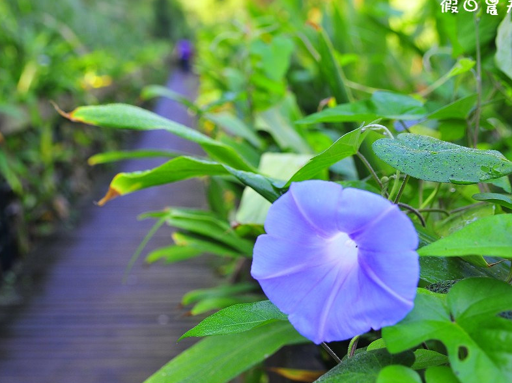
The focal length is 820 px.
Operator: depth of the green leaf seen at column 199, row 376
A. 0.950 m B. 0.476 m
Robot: B
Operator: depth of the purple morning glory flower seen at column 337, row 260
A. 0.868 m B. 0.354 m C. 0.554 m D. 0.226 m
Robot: B
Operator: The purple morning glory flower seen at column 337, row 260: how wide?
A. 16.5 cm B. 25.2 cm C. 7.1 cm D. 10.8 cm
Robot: C
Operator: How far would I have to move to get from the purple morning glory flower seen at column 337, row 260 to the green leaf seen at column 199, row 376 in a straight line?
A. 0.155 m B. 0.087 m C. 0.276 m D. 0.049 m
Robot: A
